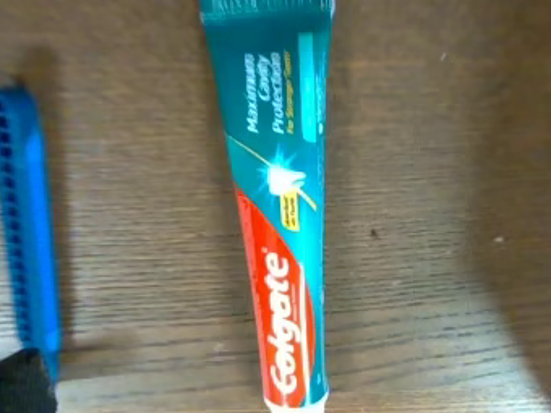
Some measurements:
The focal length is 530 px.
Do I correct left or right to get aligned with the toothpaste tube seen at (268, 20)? The toothpaste tube seen at (268, 20)? left.
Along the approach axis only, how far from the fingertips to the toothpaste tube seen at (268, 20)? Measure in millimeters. That'd be 68 mm.
